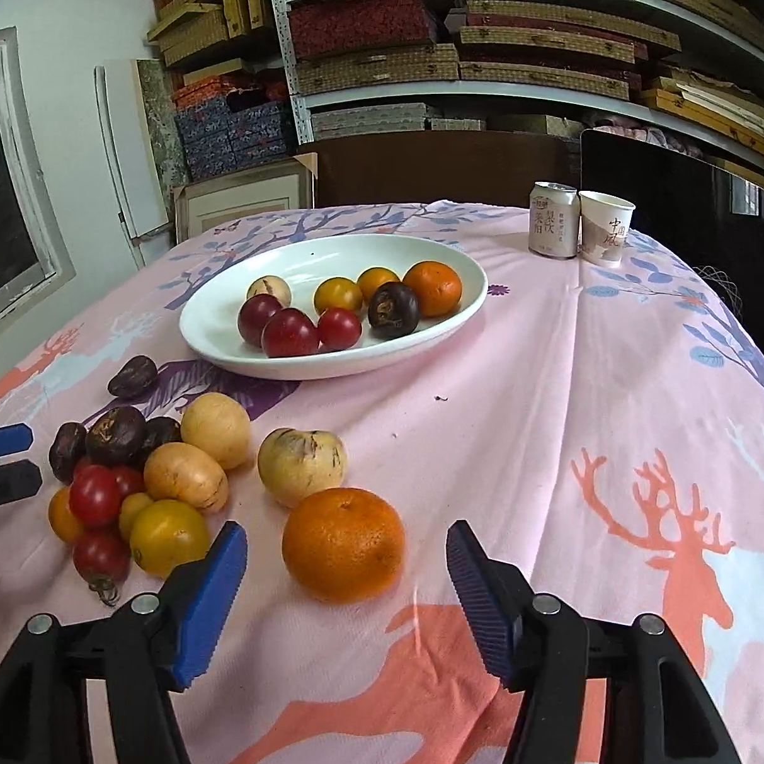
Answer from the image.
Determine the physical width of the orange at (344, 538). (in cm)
Close to 4.5 centimetres.
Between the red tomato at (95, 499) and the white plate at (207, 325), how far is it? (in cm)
I'd say 20.2 centimetres.
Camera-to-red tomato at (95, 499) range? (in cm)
Its depth is about 15.2 centimetres.
